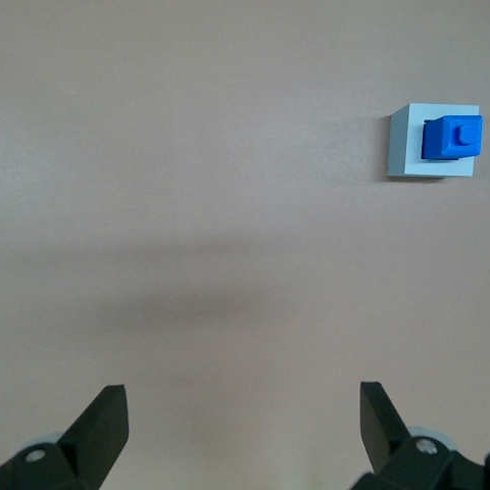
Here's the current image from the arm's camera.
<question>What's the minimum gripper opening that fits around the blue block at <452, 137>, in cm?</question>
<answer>4.9</answer>
